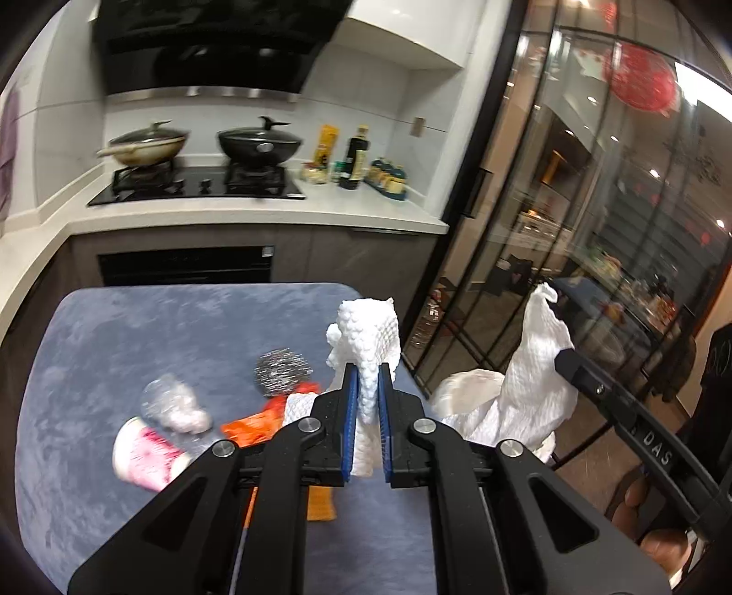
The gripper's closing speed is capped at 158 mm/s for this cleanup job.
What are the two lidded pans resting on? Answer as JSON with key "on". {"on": "stove"}
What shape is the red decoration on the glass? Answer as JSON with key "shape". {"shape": "round"}
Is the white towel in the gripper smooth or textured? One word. textured
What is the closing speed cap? 158 mm/s
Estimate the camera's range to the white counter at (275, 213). The camera is separated from the white counter at (275, 213) by 73.3cm.
